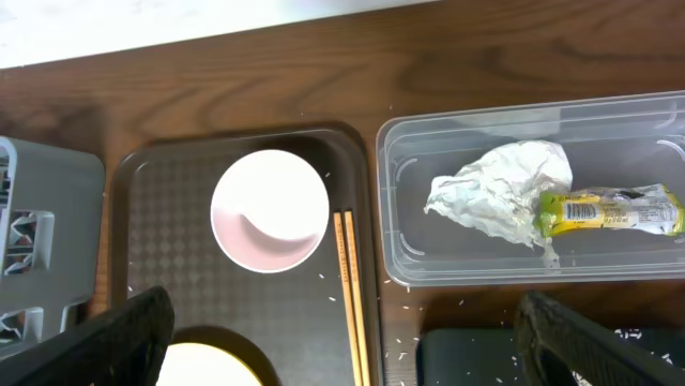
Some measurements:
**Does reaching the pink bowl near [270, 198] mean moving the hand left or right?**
Left, no doubt.

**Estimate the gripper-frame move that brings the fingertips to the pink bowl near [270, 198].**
Shift 7.7 cm left, 9.3 cm down and 26.8 cm forward.

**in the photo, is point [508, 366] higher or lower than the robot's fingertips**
In the photo, point [508, 366] appears lower than the robot's fingertips.

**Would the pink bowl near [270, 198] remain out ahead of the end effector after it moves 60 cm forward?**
No.

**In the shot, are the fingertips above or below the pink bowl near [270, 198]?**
In the shot, the fingertips are below the pink bowl near [270, 198].

